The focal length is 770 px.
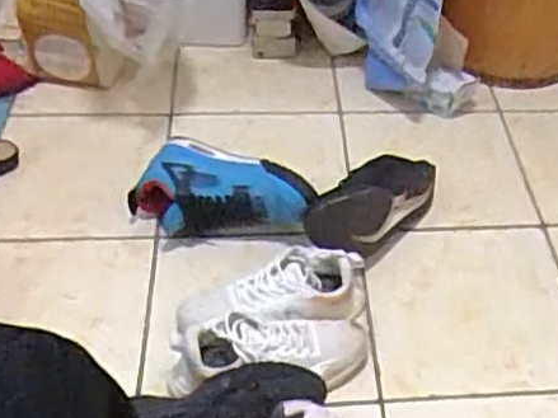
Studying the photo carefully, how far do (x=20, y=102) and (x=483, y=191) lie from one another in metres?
0.808

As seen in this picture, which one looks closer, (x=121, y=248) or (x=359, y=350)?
(x=359, y=350)

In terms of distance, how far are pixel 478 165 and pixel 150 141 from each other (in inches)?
22.40

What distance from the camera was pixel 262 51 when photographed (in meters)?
1.470

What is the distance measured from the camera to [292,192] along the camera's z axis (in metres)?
1.101

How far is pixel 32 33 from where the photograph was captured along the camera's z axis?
138.2cm

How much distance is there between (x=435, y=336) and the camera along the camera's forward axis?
3.341ft

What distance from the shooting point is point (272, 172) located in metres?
1.114

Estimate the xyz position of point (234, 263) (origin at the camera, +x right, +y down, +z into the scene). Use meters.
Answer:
(-0.062, 0.079, 1.120)

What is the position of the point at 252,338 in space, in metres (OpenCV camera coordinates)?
(-0.031, 0.158, 0.946)

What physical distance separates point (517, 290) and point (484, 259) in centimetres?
7.0

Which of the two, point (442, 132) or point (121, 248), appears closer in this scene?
point (121, 248)

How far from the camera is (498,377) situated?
3.226ft

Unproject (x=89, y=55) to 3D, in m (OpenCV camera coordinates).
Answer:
(-0.322, -0.265, 1.365)

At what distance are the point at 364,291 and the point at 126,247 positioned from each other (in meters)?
0.363

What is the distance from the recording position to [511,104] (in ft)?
4.645

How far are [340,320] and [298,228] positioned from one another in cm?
16.7

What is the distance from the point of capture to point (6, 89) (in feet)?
4.670

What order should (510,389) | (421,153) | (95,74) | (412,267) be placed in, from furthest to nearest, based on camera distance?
(95,74), (421,153), (412,267), (510,389)

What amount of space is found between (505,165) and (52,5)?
798 millimetres

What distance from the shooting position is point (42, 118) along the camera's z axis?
4.504 ft

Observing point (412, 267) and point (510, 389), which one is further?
point (412, 267)

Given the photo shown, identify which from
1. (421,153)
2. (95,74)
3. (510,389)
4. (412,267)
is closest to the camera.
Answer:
(510,389)
